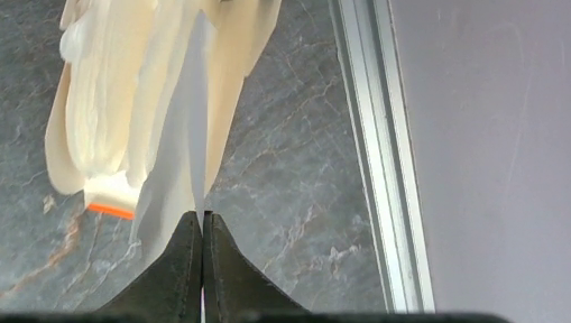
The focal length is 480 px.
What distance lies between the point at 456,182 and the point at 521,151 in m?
0.060

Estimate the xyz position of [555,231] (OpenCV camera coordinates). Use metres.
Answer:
(0.134, 0.036, 0.266)

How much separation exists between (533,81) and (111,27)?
0.201 metres

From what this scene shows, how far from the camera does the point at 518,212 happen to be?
0.289 meters

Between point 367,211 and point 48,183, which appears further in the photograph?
point 367,211

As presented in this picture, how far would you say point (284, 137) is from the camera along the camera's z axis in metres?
0.292

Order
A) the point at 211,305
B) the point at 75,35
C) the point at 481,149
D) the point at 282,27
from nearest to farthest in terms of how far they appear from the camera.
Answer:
the point at 211,305, the point at 75,35, the point at 282,27, the point at 481,149

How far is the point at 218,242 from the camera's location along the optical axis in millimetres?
114

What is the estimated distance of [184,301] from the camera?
8.0 centimetres

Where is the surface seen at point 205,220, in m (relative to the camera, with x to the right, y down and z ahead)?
(-0.023, 0.017, 0.135)

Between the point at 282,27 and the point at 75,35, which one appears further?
the point at 282,27

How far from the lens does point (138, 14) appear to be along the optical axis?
0.586 ft

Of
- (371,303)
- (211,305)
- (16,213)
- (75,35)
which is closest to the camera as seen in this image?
(211,305)

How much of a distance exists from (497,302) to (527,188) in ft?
0.283

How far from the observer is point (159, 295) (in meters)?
0.083

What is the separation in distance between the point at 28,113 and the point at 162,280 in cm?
19.6

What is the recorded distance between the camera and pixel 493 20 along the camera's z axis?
10.56 inches

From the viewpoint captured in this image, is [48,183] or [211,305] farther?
[48,183]

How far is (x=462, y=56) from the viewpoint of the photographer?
0.972 ft

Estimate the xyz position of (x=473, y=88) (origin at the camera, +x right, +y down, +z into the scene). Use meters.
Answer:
(0.105, -0.042, 0.295)

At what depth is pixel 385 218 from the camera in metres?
0.327

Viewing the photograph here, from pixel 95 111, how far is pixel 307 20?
15.1 cm

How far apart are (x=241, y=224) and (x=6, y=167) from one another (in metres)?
0.139
